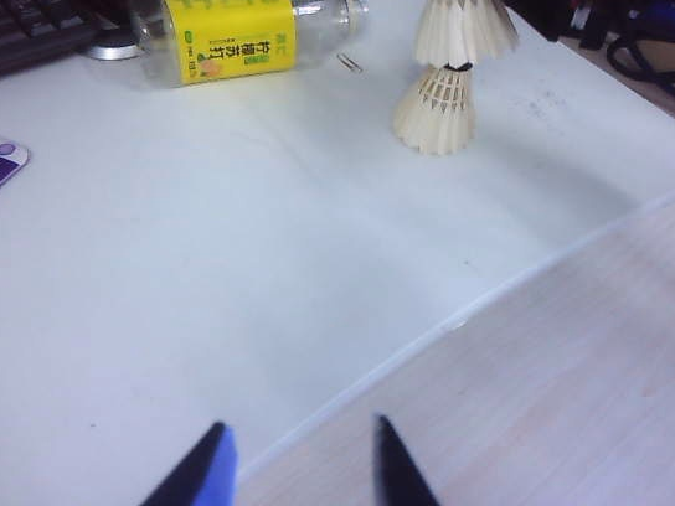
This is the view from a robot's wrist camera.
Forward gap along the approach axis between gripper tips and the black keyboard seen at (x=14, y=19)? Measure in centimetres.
34 centimetres
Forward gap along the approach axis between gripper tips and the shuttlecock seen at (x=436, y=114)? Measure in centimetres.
30 centimetres
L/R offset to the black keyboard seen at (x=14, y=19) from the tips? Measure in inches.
Left: 9 inches
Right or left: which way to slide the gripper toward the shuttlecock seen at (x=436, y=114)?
Right
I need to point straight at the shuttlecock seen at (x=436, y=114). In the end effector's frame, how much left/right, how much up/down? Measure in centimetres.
Right: 6 centimetres, down: 5 centimetres
